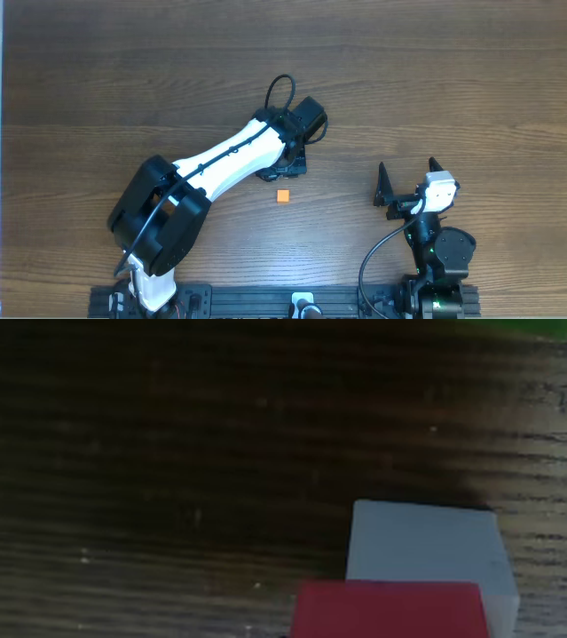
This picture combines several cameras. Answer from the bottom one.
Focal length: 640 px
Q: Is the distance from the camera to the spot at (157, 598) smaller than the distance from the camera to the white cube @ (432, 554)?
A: No.
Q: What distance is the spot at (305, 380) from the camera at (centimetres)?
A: Along the camera's viewing axis, the spot at (305, 380) is 10.7 centimetres out.
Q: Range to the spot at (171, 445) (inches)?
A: From the lens, the spot at (171, 445) is about 4.6 inches away.
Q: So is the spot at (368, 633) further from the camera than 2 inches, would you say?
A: Yes.
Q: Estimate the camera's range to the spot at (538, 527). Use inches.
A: Seen from the camera, the spot at (538, 527) lies at a depth of 4.4 inches.
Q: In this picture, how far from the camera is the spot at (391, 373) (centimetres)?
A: Looking through the camera, the spot at (391, 373) is about 10.4 centimetres away.
